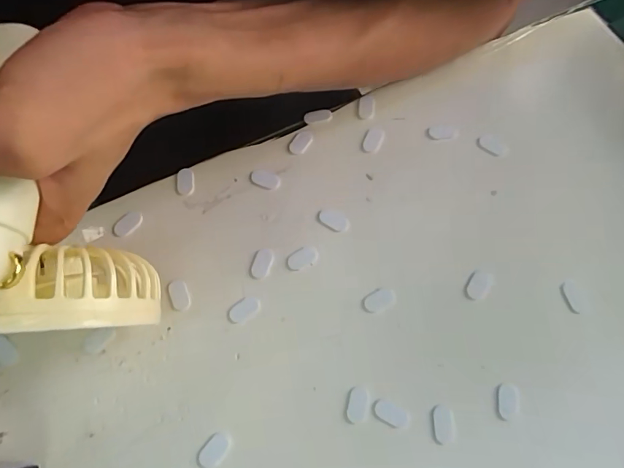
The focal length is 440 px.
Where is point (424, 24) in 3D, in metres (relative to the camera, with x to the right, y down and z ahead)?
(0.062, -0.117, 0.251)

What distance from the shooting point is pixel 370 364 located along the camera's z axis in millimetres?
235

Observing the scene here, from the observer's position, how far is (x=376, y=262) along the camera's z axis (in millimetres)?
257

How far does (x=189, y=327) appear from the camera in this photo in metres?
0.24

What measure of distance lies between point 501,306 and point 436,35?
0.16 meters

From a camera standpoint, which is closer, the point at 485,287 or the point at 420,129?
the point at 485,287

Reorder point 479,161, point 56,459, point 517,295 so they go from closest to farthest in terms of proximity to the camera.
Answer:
point 56,459 → point 517,295 → point 479,161

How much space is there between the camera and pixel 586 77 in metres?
0.31

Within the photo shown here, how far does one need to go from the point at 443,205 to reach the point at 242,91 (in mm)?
147

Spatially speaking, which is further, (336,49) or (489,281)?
(489,281)

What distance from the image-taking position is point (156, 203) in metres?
0.26

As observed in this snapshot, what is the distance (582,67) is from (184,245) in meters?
0.29

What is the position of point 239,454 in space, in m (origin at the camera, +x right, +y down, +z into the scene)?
(-0.037, 0.112, 0.216)

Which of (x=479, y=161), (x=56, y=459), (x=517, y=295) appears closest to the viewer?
(x=56, y=459)

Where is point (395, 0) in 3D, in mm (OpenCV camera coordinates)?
(43, -121, 233)

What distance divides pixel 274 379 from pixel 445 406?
0.09 meters

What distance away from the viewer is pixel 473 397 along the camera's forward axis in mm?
233

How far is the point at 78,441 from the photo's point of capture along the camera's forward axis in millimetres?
211

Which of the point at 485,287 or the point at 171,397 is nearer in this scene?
the point at 171,397

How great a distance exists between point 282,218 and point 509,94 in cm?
17.3

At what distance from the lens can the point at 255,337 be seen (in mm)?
238

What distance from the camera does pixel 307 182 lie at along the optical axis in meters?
0.27

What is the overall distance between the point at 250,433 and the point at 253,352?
4.1 cm
